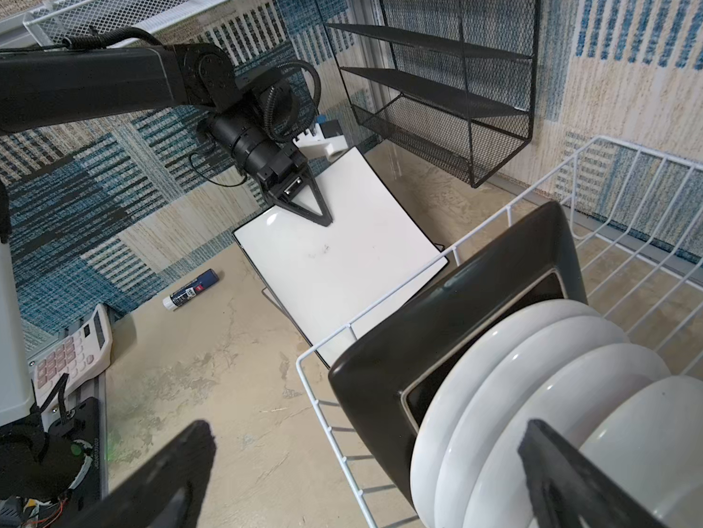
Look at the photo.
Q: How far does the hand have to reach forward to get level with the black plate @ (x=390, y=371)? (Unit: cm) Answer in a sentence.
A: The approach-axis offset between the TCP and the black plate @ (x=390, y=371) is 8.4 centimeters.
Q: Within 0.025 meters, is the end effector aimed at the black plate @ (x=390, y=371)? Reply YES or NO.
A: NO
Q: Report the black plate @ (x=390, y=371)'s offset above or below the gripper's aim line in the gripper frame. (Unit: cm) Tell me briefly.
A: It's 5.7 centimeters down.
